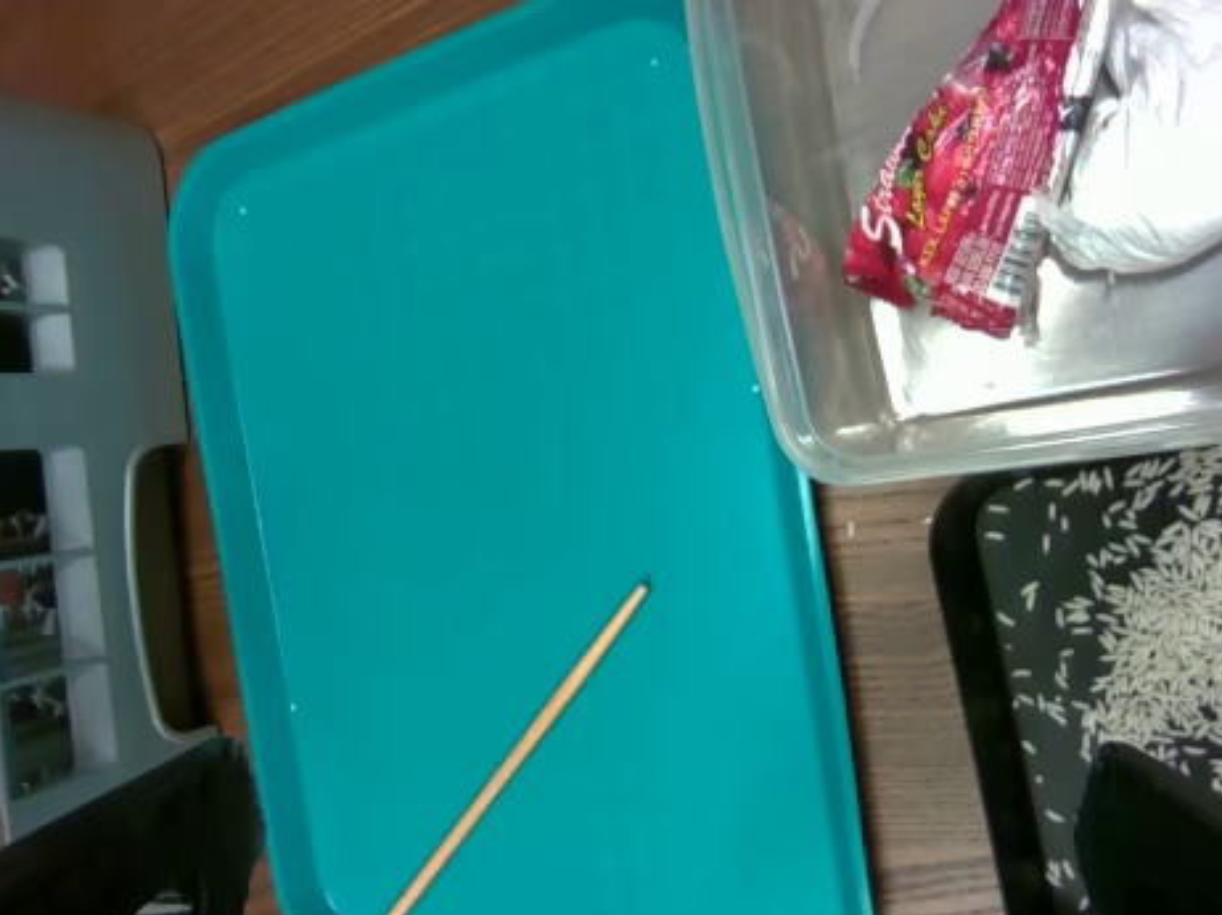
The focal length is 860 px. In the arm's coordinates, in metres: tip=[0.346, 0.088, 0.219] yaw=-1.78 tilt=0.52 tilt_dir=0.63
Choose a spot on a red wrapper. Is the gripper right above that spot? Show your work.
Red wrapper: pixel (945, 241)
Where the gripper would land: (916, 520)
Gap right in the image ≈ 0.009 m
Gap up in the image ≈ 0.092 m
Image right, in the arm's axes = (cos(yaw), sin(yaw)) = (cos(-1.78), sin(-1.78)) = (-0.208, -0.978)
Image up, in the arm's axes = (-sin(yaw), cos(yaw)) = (0.978, -0.208)
Move = gap right × image right + gap up × image up = 0.009 × (-0.208, -0.978) + 0.092 × (0.978, -0.208) = (0.088, -0.028) m
Goal = tip + move = (0.346, 0.088) + (0.088, -0.028) = (0.434, 0.060) m
Length of the move = √(0.088² + (-0.028)²) = 0.092 m
Lined up (within 0.02 m)? 0.092 ≥ 0.02, so no
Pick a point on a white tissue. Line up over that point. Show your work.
White tissue: pixel (1196, 144)
Where the gripper would land: (916, 520)
Gap right in the image ≈ 0.074 m
Gap up in the image ≈ 0.110 m
Image right, in the arm's axes = (cos(yaw), sin(yaw)) = (cos(-1.78), sin(-1.78)) = (-0.208, -0.978)
Image up, in the arm's axes = (-sin(yaw), cos(yaw)) = (0.978, -0.208)
Move = gap right × image right + gap up × image up = 0.074 × (-0.208, -0.978) + 0.110 × (0.978, -0.208) = (0.092, -0.095) m
Goal = tip + move = (0.346, 0.088) + (0.092, -0.095) = (0.438, -0.007) m
Length of the move = √(0.092² + (-0.095)²) = 0.132 m
Lined up to begin with (within 0.02 m)? 0.132 ≥ 0.02, so no
